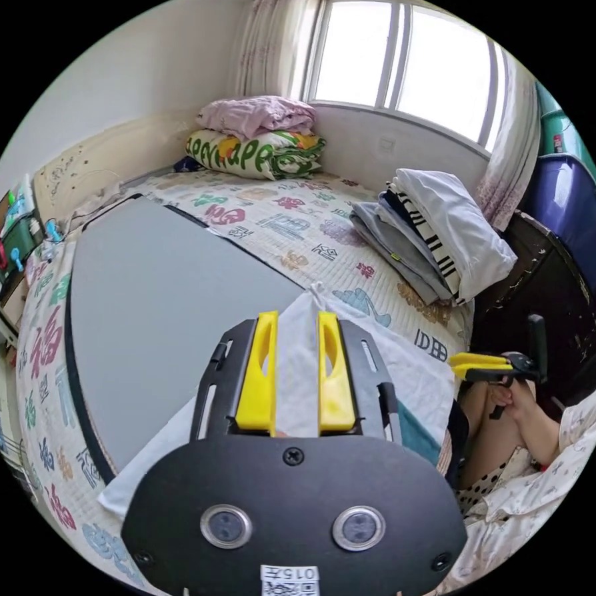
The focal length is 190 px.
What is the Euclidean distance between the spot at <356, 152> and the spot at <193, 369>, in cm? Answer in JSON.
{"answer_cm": 173.5}
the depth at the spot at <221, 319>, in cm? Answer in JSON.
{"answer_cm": 37.3}
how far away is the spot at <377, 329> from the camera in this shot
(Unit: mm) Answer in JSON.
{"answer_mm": 406}
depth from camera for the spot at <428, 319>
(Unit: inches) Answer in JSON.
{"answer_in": 18.2}
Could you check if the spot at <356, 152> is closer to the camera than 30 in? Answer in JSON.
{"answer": false}
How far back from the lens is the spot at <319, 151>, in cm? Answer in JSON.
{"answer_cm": 131.9}
